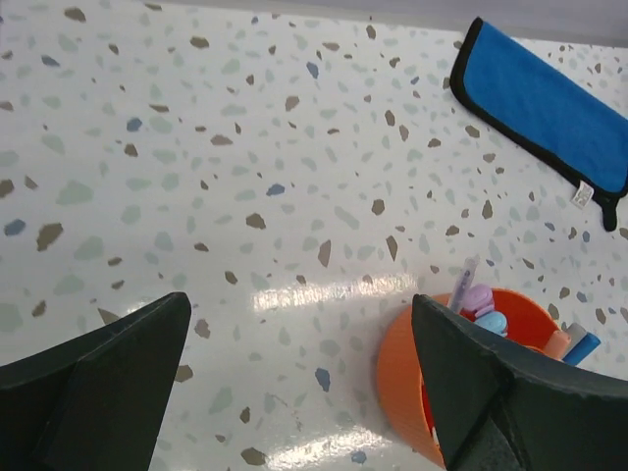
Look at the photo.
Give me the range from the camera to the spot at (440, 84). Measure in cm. roughly 48 centimetres
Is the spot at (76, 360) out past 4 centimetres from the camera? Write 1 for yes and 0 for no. 1
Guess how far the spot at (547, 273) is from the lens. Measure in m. roughly 0.45 metres
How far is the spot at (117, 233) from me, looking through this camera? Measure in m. roughly 0.33 metres
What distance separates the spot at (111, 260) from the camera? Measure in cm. roughly 32 centimetres
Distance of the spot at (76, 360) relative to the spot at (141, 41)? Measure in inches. roughly 15 inches
